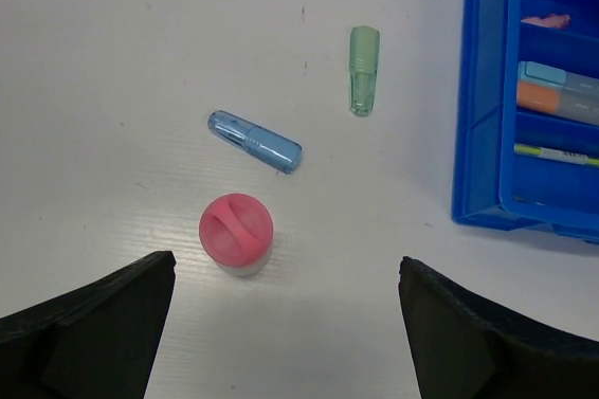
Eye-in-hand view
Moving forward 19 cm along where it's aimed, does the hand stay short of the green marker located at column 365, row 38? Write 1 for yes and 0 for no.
1

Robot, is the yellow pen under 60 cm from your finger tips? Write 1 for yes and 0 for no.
1

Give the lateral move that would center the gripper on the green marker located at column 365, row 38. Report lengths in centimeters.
right: 6.4

